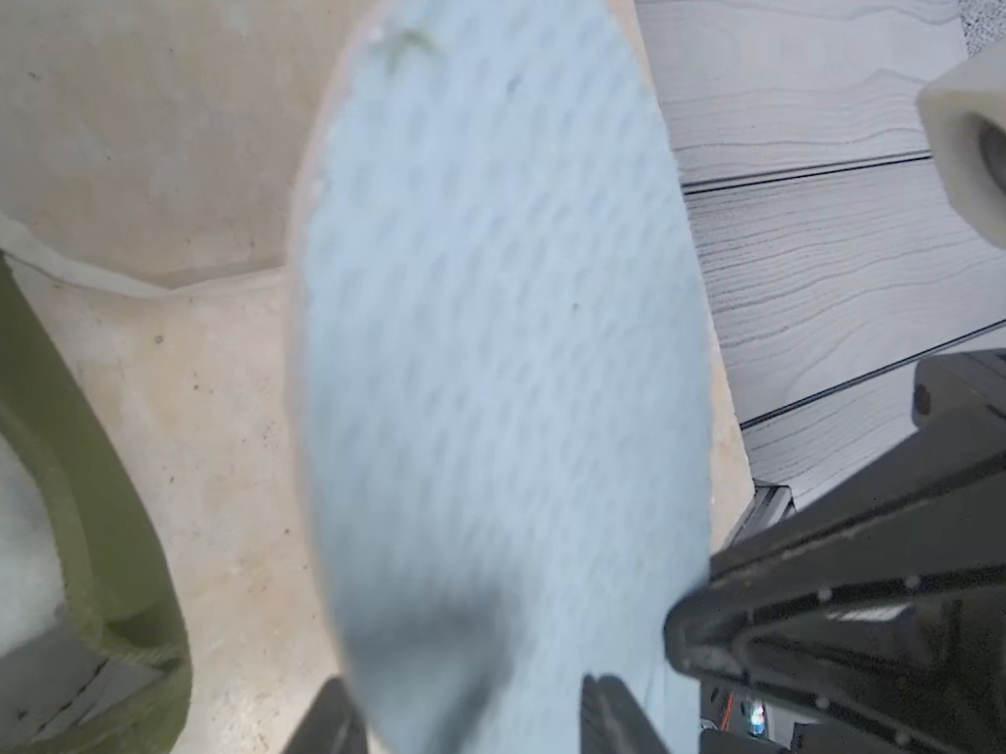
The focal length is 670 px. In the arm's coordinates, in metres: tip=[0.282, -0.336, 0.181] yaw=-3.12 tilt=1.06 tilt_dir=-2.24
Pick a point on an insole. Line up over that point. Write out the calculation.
Insole: at (501, 373)
Where the gripper would land: (450, 689)
Offset right in the picture ≈ -0.010 m, after correcting for the viewing angle (in raw pixels, the point is right of the landing spot)
Offset up in the picture ≈ 0.039 m
Picture right, in the arm's axes = (cos(yaw), sin(yaw)) = (cos(-3.12), sin(-3.12)) = (-1.000, -0.022)
Picture up, in the arm's axes = (-sin(yaw), cos(yaw)) = (0.022, -1.000)
Move = offset right × picture right + offset up × picture up = -0.010 × (-1.000, -0.022) + 0.039 × (0.022, -1.000) = (0.011, -0.039) m
Goal = tip + move = (0.282, -0.336) + (0.011, -0.039) = (0.293, -0.375) m
Length of the move = √(0.011² + (-0.039)²) = 0.041 m
Already lined up (within 0.02 m)? 0.041 ≥ 0.02, so no
